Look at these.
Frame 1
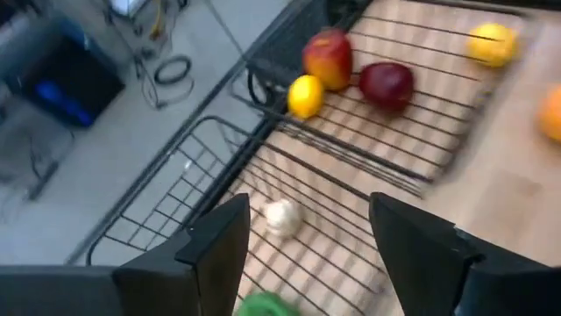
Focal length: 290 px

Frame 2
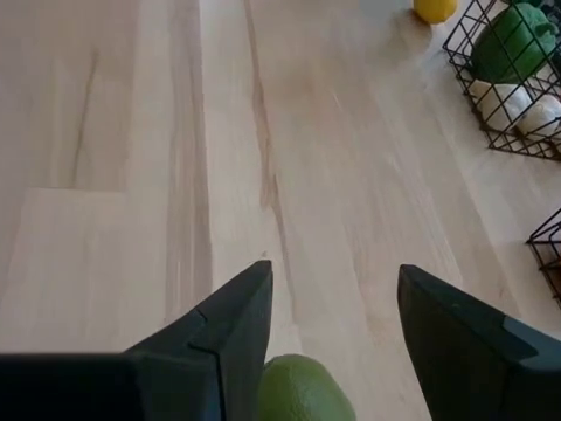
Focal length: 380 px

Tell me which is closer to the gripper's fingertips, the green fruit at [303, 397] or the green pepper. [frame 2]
green fruit
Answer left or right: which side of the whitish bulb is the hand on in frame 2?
left
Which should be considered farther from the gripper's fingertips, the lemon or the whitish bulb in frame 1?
lemon
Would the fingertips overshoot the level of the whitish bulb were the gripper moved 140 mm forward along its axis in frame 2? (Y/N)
N
